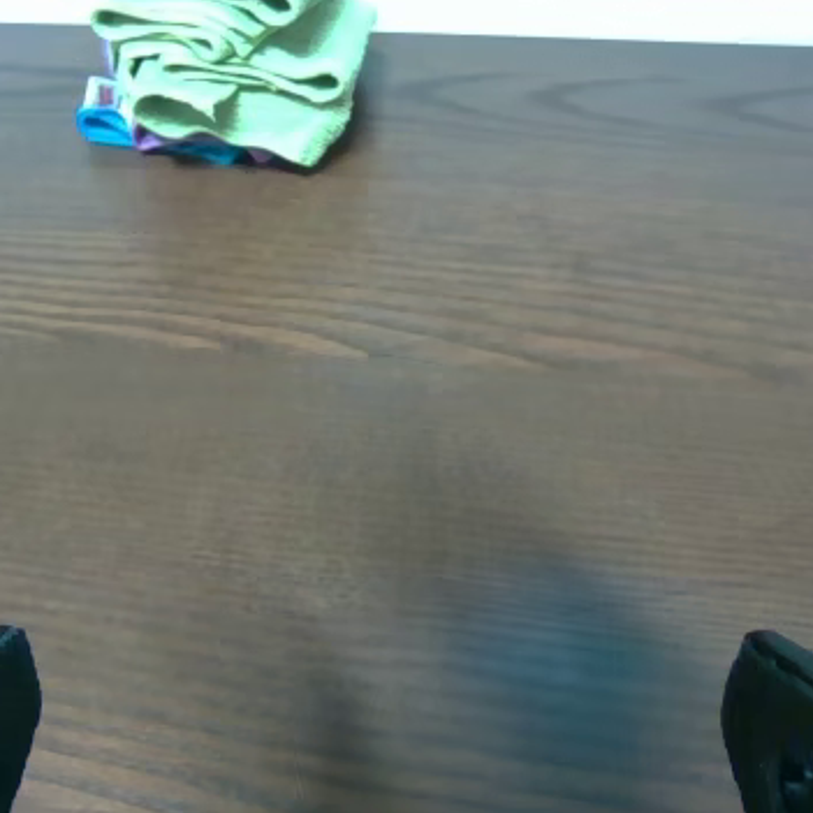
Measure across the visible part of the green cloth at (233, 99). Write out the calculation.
True size ~ 12.2 cm
Endpoints: (133, 123), (356, 71)
Apparent size = sqrt((356 - 133)**2 + (123 - 71)**2) = 229 px
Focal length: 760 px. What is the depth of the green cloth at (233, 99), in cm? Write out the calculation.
Distance from the camera = focal length * true size / apparent size = 760 * 12.2 / 229 = 40.5 cm
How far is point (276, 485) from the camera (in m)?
0.28
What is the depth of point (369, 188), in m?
0.41
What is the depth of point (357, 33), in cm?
43.7
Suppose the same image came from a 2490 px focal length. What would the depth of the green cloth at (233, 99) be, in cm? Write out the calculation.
Distance from the camera = focal length * true size / apparent size = 2490 * 12.2 / 229 = 132.7 cm
